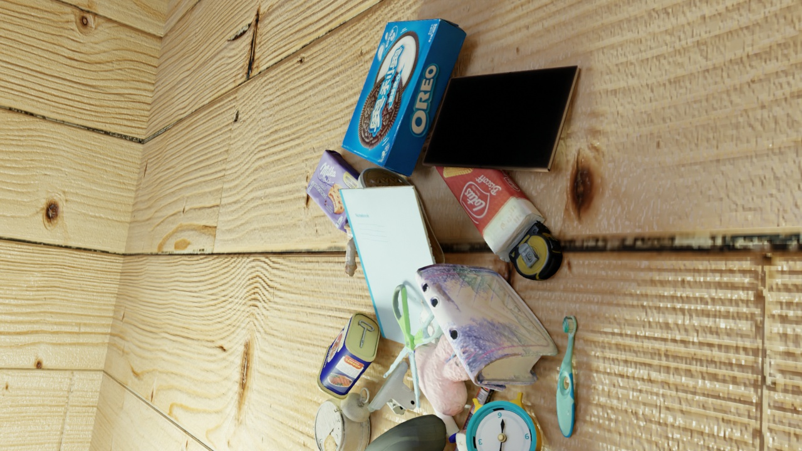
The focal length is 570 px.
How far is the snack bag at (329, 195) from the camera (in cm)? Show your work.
Edges: (326, 150), (346, 231)
Physical size across the view ≈ 15.5 cm
Apparent size = √((346 - 326)² + (231 - 150)²) = 83 px
Depth = focal length × physical size / apparent size = 570 × 15.5 / 83 = 106.4 cm
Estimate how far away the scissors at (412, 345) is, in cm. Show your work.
Edges: (403, 282), (418, 407)
Physical size across the view ≈ 17.2 cm
Apparent size = √((418 - 403)² + (407 - 282)²) = 126 px
Depth = focal length × physical size / apparent size = 570 × 17.2 / 126 = 77.8 cm
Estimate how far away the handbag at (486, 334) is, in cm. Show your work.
Edges: (450, 263), (524, 385)
Physical size across the view ≈ 17.2 cm
Apparent size = √((524 - 450)² + (385 - 263)²) = 143 px
Depth = focal length × physical size / apparent size = 570 × 17.2 / 143 = 68.6 cm
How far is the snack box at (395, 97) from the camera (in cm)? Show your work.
Edges: (433, 18), (378, 166)
Physical size across the view ≈ 25.9 cm
Apparent size = √((433 - 378)² + (166 - 18)²) = 158 px
Depth = focal length × physical size / apparent size = 570 × 25.9 / 158 = 93.4 cm
